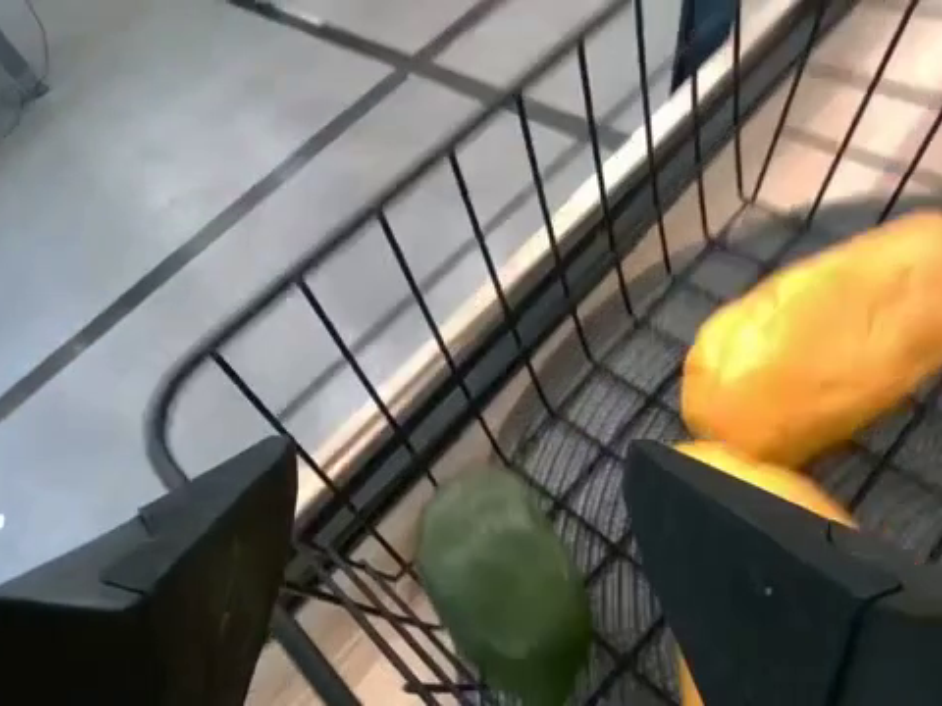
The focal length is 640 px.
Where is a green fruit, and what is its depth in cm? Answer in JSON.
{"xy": [501, 577], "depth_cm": 19.0}
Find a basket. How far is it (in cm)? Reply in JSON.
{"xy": [825, 130], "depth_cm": 30.9}
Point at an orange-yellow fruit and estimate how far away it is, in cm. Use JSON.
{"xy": [815, 352], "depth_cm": 18.7}
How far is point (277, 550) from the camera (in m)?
0.093
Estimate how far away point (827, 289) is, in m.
0.198
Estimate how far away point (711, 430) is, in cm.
20.8
